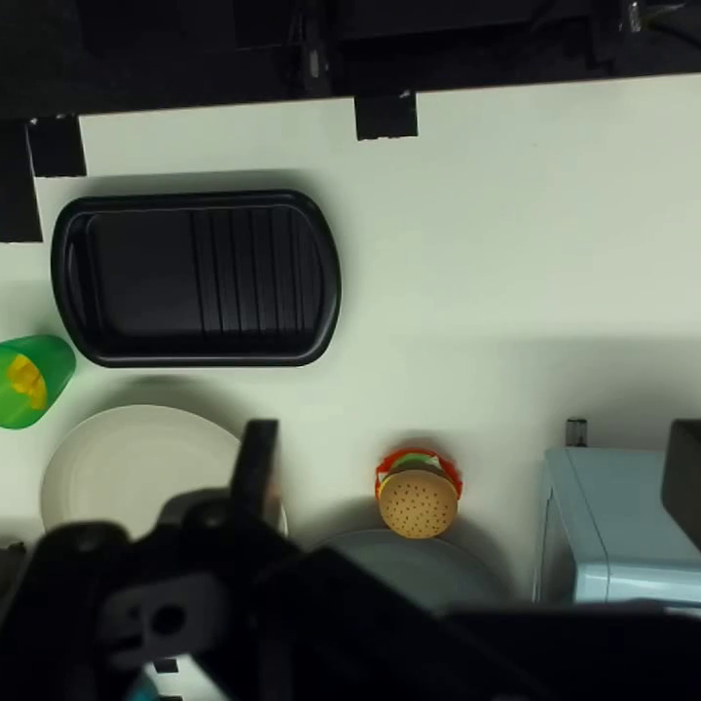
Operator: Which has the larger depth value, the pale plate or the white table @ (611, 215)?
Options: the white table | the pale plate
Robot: the pale plate
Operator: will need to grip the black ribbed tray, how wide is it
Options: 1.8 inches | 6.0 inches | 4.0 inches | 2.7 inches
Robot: 6.0 inches
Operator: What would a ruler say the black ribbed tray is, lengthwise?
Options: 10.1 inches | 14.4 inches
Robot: 10.1 inches
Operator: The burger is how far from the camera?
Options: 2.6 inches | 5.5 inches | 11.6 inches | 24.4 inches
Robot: 24.4 inches
